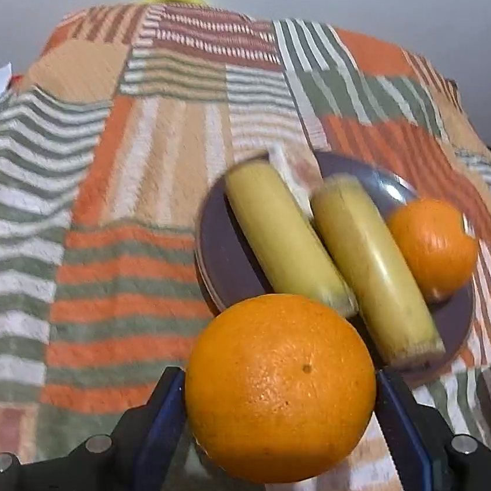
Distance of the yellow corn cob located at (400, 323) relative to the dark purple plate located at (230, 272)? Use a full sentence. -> The yellow corn cob located at (400, 323) lies at a distance from the dark purple plate located at (230, 272) of about 95 mm.
